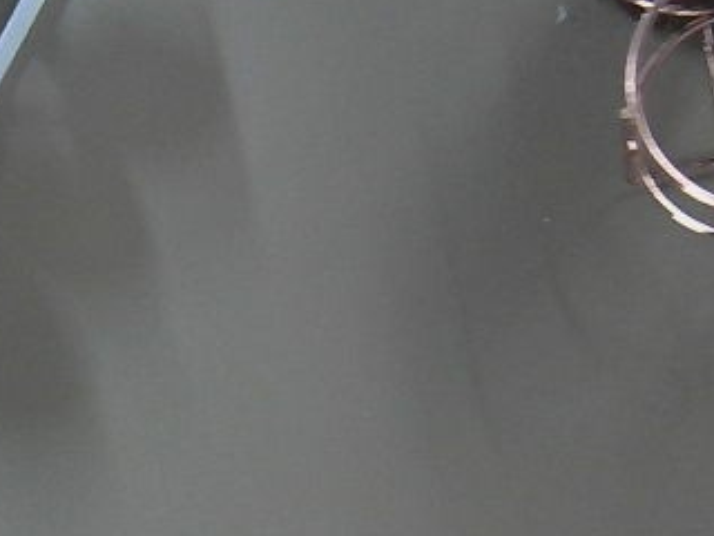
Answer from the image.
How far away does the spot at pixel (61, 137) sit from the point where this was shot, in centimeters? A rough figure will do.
About 52 cm.

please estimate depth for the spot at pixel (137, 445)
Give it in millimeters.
493 mm from the camera.

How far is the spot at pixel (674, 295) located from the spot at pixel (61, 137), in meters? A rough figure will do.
I get 0.30 m.

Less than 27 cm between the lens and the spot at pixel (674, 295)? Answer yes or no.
No

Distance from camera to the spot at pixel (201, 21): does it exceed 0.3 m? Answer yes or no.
Yes

